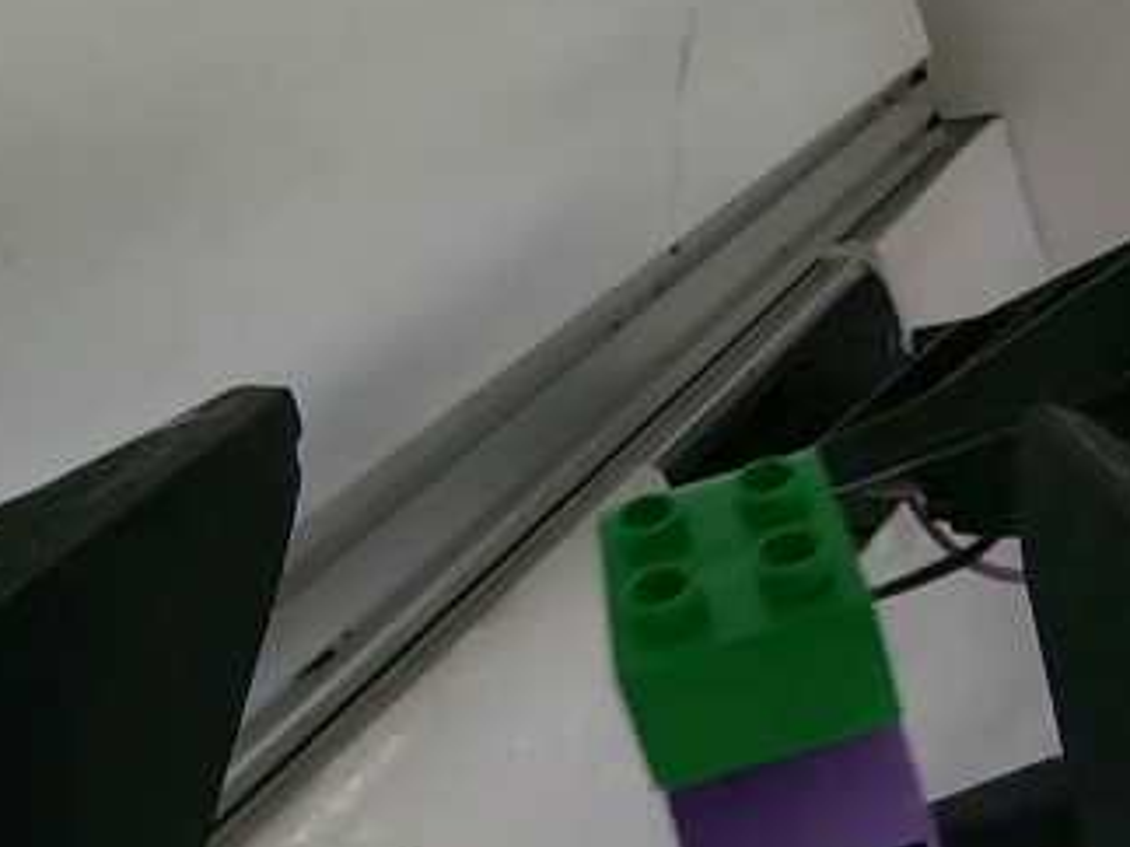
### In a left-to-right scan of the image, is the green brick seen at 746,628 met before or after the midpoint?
After.

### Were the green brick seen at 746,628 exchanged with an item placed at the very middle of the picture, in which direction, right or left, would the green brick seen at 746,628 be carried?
Left.

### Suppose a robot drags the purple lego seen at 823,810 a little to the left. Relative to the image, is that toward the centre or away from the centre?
Toward the centre.

